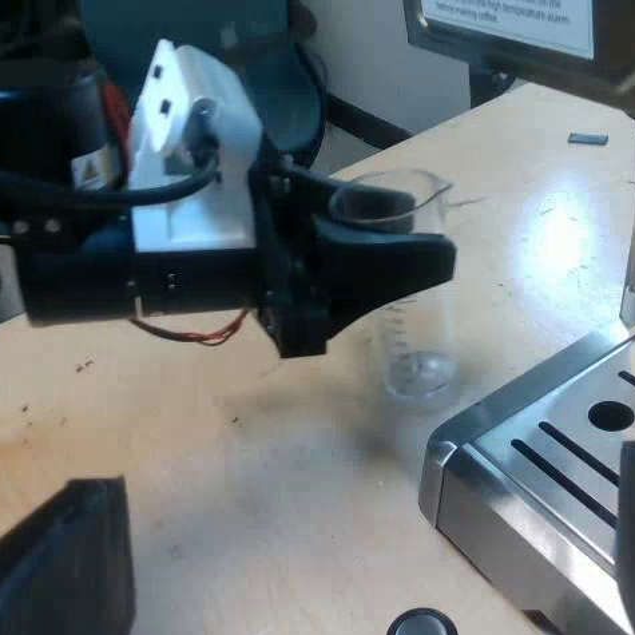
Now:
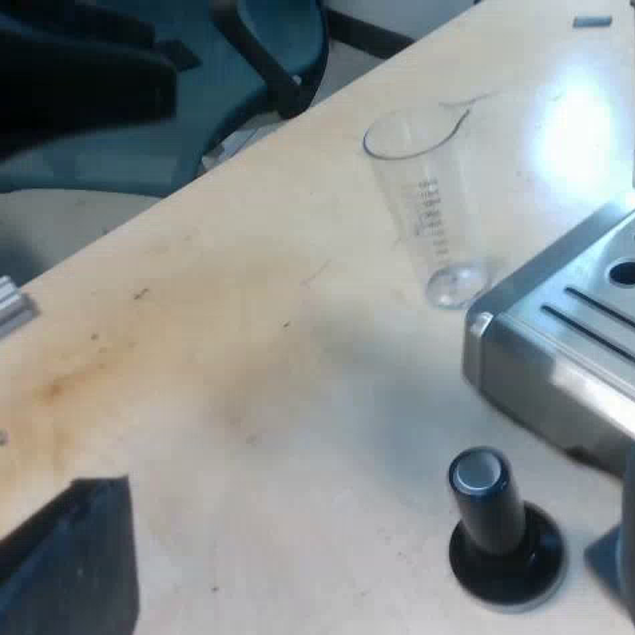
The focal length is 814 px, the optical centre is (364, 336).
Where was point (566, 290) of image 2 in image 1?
[540, 426]
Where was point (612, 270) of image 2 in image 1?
[592, 410]
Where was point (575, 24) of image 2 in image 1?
[570, 140]
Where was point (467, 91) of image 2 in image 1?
[455, 194]
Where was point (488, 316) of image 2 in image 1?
[453, 445]
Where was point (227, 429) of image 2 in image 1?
[150, 534]
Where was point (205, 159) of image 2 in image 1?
hidden
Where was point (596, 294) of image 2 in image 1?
[574, 435]
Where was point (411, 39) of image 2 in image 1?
[408, 134]
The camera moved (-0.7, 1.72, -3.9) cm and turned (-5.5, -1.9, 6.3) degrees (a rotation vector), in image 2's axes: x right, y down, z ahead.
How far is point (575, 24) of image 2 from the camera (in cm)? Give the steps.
Match in image 1: (570, 140)
Lens distortion: small
Without the rotation = (570, 140) rotated by (5.5, 1.9, -6.3) degrees = (577, 29)
Parallax in y = 29 − 24 = 5 px, too small to triangulate
Depth by eye ≈ 68.0 cm
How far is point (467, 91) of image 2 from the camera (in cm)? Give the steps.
Match in image 1: (455, 194)
Lens distortion: small
Without the rotation = (455, 194) rotated by (5.5, 1.9, -6.3) degrees = (464, 100)
Parallax in y = 100 − 91 = 9 px, too small to triangulate
Depth by eye ≈ 65.7 cm
